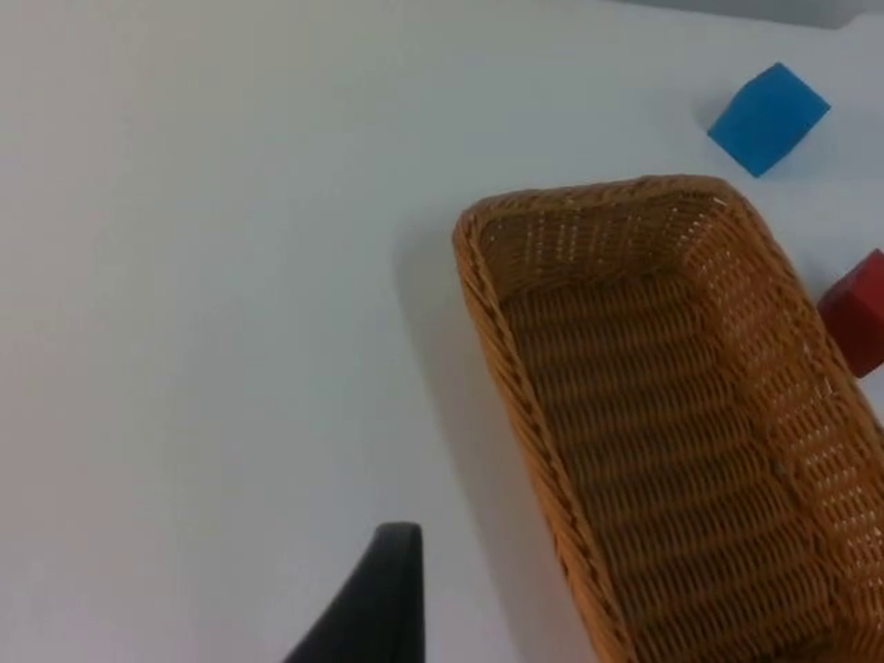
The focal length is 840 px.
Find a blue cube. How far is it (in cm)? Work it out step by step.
Pixel: (771, 113)
Endpoints: (739, 93), (795, 144)
Apparent size = √((795 - 739)² + (144 - 93)²) = 76 px
Physical size ≈ 5.2 cm
Depth = focal length · physical size / apparent size = 840 · 5.2 / 76 = 57.5 cm
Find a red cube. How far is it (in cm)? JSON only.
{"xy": [851, 307], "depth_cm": 52.3}
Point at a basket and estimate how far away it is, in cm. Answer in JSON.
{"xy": [698, 431], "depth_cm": 48.6}
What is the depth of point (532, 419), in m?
0.40
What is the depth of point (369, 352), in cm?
46.8
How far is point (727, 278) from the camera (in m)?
0.52
